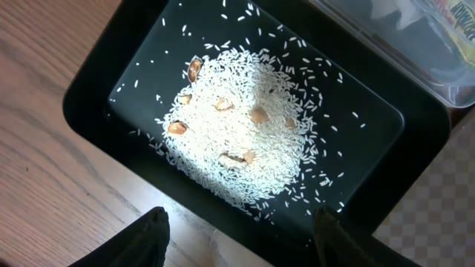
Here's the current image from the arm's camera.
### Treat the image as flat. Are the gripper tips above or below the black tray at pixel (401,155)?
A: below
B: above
A

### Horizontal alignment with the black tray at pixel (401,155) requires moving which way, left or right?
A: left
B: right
B

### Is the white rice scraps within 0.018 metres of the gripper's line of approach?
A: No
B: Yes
A

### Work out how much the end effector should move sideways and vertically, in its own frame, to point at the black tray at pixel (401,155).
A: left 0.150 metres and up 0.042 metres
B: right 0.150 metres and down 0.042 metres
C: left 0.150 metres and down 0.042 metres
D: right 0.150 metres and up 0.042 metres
B

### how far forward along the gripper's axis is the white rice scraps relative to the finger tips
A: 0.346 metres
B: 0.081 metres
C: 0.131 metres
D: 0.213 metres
C

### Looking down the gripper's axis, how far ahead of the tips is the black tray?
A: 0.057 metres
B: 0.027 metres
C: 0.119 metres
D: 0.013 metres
C

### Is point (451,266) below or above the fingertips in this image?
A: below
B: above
A

